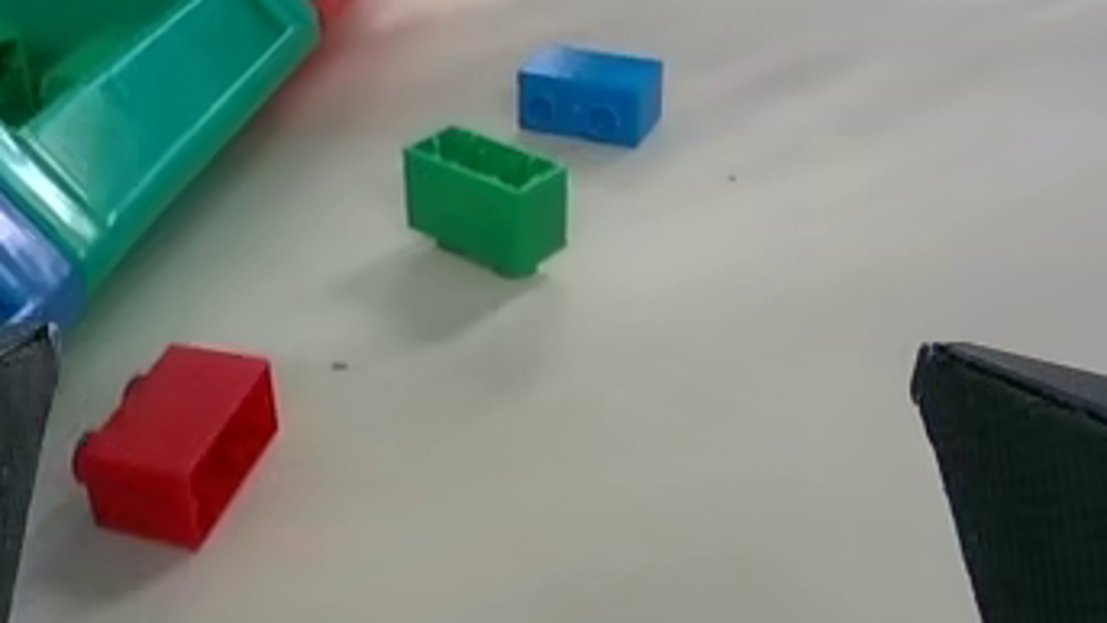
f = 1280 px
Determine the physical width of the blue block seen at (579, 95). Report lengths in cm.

Just about 2.2 cm.

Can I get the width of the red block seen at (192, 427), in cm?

Maybe 2.4 cm.

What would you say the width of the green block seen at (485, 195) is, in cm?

That'd be about 2.5 cm.

